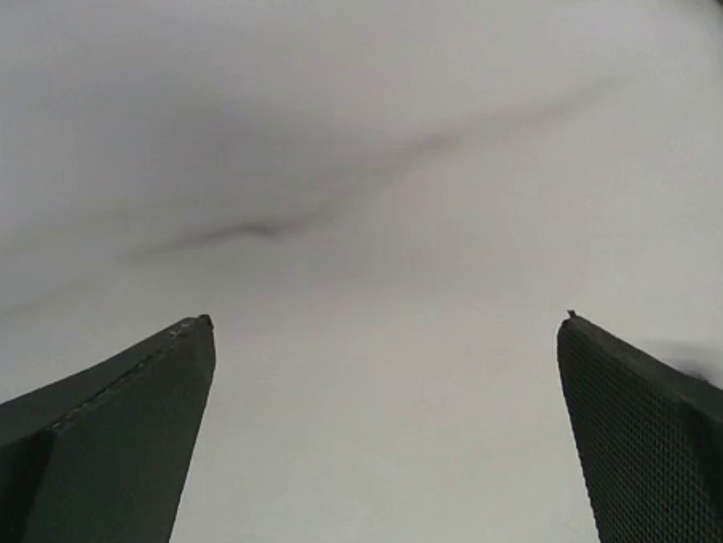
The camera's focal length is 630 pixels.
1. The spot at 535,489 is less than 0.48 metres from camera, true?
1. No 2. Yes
2.
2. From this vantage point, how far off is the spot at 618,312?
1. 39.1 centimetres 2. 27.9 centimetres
2.
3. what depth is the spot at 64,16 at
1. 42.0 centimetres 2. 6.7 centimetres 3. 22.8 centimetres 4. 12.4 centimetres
3.
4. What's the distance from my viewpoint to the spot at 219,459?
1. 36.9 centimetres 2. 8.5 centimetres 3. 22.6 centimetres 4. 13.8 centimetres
3.
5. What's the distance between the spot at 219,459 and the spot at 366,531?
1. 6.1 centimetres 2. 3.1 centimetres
1.
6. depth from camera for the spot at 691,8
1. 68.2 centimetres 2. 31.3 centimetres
2.
